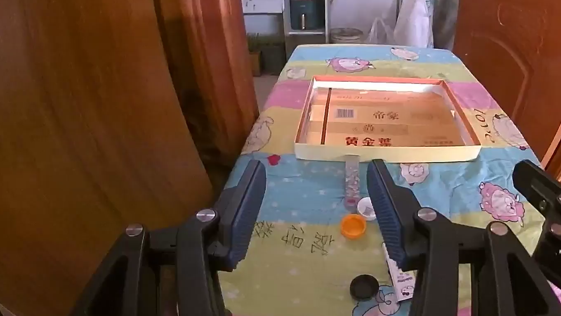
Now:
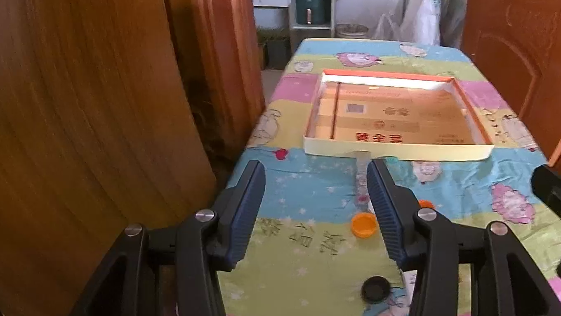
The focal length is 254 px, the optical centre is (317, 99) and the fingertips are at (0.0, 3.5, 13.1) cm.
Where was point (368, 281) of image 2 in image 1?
[356, 280]
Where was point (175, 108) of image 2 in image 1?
[170, 119]
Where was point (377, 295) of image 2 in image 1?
[365, 292]
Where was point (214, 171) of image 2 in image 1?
[210, 177]
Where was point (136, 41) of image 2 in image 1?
[132, 57]
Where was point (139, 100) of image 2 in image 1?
[136, 112]
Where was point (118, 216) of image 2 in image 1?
[117, 219]
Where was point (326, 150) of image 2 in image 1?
[317, 154]
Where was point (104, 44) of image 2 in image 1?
[102, 63]
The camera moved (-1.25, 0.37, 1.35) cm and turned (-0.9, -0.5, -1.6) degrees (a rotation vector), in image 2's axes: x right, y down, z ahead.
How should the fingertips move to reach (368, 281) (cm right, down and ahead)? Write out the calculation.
Match in image 1: (356, 280)
Lens distortion: too large to triangulate
Depth ≈ 19.7 cm
Right of the camera ≈ 5.0 cm
Down from the camera ≈ 17.7 cm
Offset = (right, down, depth) - fingertips = (5.0, 17.7, 19.7) - (0.0, 3.5, 13.1) = (5.0, 14.2, 6.6) cm
If I closed now, would that point be between the fingertips? no
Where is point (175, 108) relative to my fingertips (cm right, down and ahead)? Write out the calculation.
Match in image 1: (170, 119)
Lens distortion: too large to triangulate
Depth ≈ 23.4 cm
Right of the camera ≈ -14.8 cm
Down from the camera ≈ 0.9 cm
Offset = (right, down, depth) - fingertips = (-14.8, 0.9, 23.4) - (0.0, 3.5, 13.1) = (-14.8, -2.6, 10.3) cm
If I closed now, would that point be between the fingertips? no
